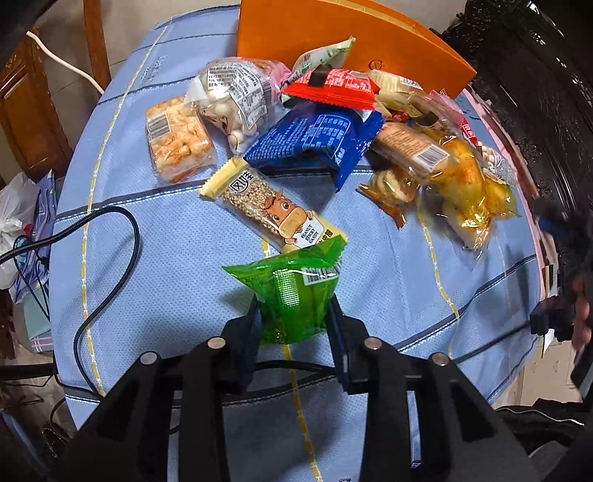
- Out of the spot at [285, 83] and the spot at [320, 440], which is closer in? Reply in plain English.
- Of the spot at [285, 83] and the spot at [320, 440], the one in front from the camera's view is the spot at [320, 440].
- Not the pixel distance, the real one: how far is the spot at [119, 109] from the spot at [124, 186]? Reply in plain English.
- The 3D distance between the spot at [119, 109] and the spot at [124, 186] comes to 0.125 meters.
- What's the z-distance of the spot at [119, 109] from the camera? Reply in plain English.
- The depth of the spot at [119, 109] is 0.173 meters.
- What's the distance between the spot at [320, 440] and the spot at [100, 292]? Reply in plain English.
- Between the spot at [320, 440] and the spot at [100, 292], the distance is 0.204 meters.
